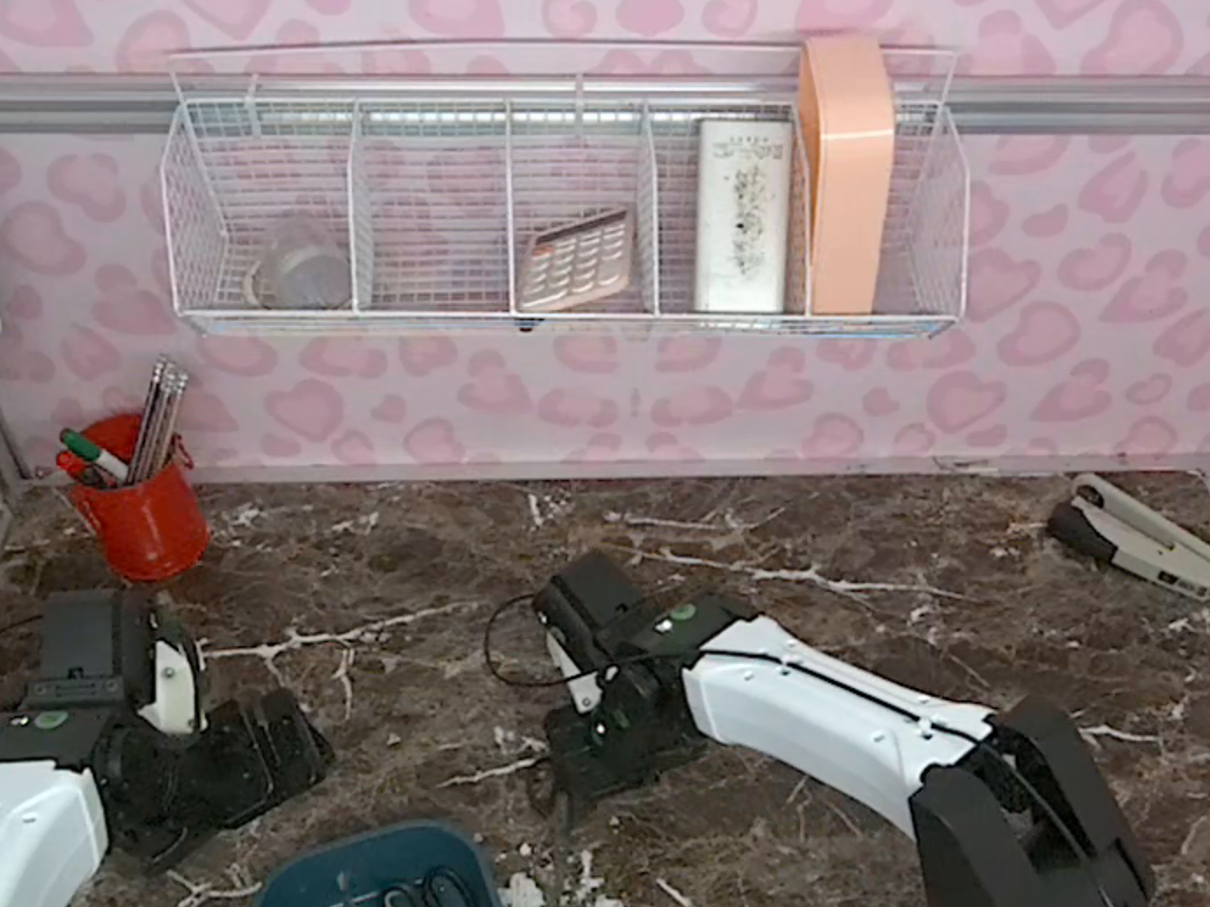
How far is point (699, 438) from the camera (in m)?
1.249
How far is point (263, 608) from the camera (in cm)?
114.1
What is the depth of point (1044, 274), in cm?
111.5
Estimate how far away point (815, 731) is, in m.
0.679
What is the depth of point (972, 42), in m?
0.961
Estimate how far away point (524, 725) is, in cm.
106.0
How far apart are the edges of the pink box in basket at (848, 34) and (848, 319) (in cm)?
18.7
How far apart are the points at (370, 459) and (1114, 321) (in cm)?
69.2
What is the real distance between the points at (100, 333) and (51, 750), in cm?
64.0
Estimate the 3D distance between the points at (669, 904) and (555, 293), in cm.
44.9
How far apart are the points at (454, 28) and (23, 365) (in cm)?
51.0
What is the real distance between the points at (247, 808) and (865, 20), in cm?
69.9
